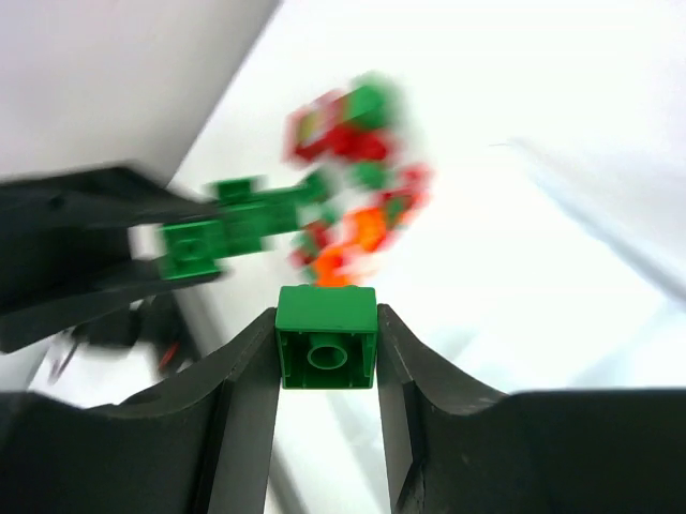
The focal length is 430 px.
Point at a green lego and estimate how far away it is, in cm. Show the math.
Position in the image: (191, 241)
Edges: (191, 223), (191, 275)
Apparent size = 275 - 223 = 52 px
Real size ≈ 3.2 cm
Distance = focal length * real size / apparent size = 430 * 3.2 / 52 = 26.5 cm
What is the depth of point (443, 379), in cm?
8.3
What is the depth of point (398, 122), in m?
0.448
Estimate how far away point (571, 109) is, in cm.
33.8
